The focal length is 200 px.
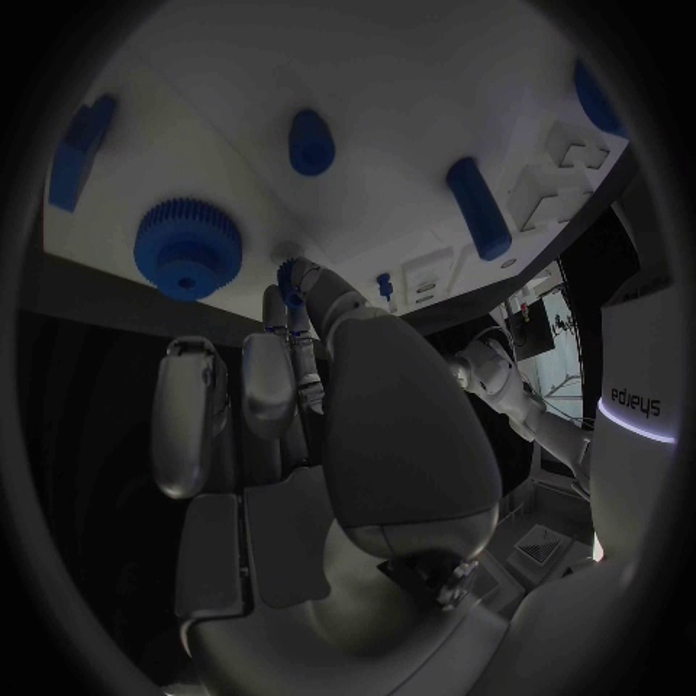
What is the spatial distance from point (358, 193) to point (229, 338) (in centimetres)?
21.2

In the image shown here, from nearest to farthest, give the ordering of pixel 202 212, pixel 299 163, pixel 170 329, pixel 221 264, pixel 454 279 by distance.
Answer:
pixel 299 163 < pixel 202 212 < pixel 221 264 < pixel 170 329 < pixel 454 279

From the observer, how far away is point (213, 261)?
83 mm

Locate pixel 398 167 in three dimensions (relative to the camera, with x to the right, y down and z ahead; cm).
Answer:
(2.4, -6.3, 7.0)

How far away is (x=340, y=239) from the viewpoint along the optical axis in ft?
0.360

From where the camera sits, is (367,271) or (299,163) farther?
(367,271)

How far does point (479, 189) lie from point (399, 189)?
1.48 inches

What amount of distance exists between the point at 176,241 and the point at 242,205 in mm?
34

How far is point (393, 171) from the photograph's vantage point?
0.236 ft

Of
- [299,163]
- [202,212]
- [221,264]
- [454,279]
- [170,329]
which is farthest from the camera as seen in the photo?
[454,279]

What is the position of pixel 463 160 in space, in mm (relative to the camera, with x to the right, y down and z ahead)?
(55, -69, 64)

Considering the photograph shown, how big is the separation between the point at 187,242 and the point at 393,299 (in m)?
0.230

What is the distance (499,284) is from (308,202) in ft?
1.307

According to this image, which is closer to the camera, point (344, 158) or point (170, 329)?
point (344, 158)

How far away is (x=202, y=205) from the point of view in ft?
0.217

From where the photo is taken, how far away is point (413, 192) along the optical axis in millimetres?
83

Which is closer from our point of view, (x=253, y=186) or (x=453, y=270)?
(x=253, y=186)

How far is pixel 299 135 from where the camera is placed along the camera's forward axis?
0.041 metres

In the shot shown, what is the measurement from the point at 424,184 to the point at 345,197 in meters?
0.040

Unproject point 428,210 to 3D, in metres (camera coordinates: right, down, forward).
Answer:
(0.049, -0.062, 0.095)

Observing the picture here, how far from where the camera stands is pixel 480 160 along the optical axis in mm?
64

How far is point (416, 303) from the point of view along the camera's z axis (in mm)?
273

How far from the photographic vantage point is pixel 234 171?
6.1 centimetres
